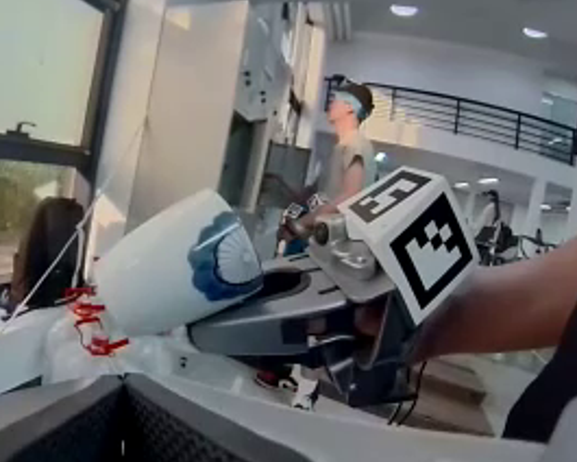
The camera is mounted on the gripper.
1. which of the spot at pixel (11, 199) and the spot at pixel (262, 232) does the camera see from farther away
the spot at pixel (262, 232)
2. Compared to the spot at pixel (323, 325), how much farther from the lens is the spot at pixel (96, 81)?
1.115 meters
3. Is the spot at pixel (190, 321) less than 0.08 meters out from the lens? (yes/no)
no
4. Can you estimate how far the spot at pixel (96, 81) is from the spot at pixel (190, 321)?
1.626 meters
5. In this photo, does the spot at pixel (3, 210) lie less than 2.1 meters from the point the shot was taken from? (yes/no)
yes
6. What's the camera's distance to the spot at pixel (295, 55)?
5.676 meters
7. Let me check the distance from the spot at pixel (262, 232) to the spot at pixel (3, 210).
1.648 meters
